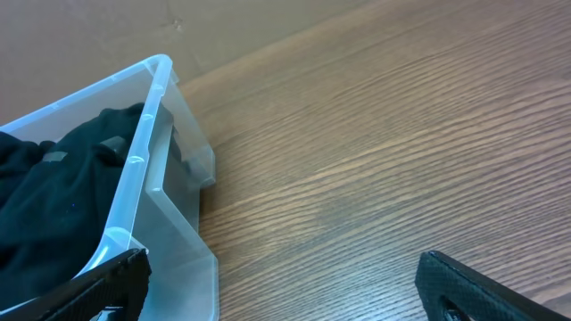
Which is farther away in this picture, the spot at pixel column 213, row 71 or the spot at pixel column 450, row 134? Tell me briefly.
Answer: That would be the spot at pixel column 213, row 71.
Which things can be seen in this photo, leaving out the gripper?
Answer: A translucent plastic bin, dark fabric inside it, and a brown wood-grain surface are in view.
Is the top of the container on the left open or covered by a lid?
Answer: The top of the container is open.
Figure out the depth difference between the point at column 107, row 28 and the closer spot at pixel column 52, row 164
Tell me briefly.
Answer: 0.282m farther.
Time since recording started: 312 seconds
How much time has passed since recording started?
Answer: 312 seconds have passed since recording started.
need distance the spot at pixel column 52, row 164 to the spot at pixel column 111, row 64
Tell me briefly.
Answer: Straight line: 0.402m.
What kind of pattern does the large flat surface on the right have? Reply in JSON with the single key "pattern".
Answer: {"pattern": "wood grain"}
